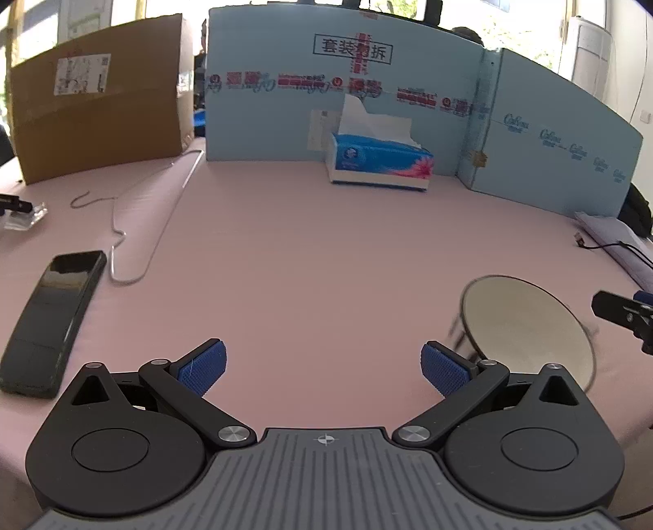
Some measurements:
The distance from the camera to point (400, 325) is 9.1 inches.
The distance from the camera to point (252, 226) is 12.8 inches.
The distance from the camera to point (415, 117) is 18.8 inches.
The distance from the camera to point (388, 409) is 6.8 inches.
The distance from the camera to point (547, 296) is 7.6 inches.
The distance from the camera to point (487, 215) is 16.8 inches.
